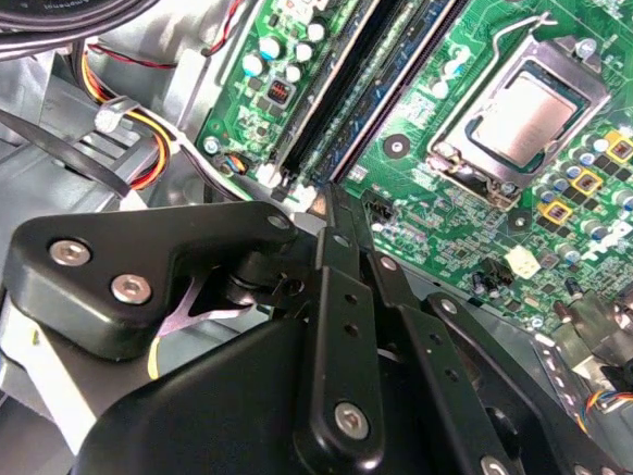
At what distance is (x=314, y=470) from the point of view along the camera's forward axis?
61mm

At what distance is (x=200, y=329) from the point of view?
26.6cm

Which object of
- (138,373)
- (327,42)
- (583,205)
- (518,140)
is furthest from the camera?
(583,205)

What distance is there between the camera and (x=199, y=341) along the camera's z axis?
0.847 feet

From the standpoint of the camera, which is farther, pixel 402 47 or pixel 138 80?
pixel 138 80

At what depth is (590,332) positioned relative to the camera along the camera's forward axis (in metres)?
0.229

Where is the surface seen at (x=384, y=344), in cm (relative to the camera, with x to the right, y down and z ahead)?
(1.6, 2.6, 10.5)

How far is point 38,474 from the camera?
0.524 feet

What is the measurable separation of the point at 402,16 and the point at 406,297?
11.3 centimetres

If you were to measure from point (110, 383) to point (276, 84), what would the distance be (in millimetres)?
141

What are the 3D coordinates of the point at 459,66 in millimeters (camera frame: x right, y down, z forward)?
(59, -70, 178)

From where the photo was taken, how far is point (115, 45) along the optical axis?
7.52 inches

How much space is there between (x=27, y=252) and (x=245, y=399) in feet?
0.141

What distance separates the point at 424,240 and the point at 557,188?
6.5 centimetres

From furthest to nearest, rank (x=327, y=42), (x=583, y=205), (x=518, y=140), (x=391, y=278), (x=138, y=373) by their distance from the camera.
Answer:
(x=583, y=205) > (x=518, y=140) > (x=327, y=42) > (x=391, y=278) > (x=138, y=373)

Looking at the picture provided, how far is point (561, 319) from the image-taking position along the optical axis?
0.239 meters

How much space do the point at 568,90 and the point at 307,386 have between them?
17.2 cm

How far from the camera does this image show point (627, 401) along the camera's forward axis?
217 millimetres

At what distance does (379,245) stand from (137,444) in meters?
0.184

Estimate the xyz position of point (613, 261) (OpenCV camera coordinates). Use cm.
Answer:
(15.6, 1.3, 22.8)

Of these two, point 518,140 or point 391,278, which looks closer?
point 391,278

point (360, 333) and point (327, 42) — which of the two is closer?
point (360, 333)

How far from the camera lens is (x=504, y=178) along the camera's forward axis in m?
0.199
